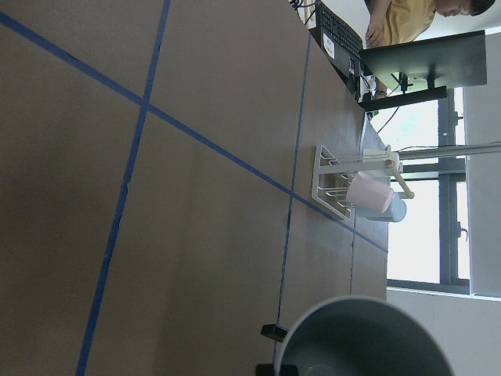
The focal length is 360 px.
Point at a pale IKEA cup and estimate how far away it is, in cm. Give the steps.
Position in the image: (369, 193)
Opposite edges: (349, 184), (390, 202)
Apparent size = sqrt((390 - 349)^2 + (202 - 184)^2) = 45 px
Real size ≈ 9.1 cm
Distance = focal length * real size / apparent size = 360 * 9.1 / 45 = 72.8 cm
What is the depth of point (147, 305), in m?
0.435
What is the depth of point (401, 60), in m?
1.092
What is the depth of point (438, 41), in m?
0.969
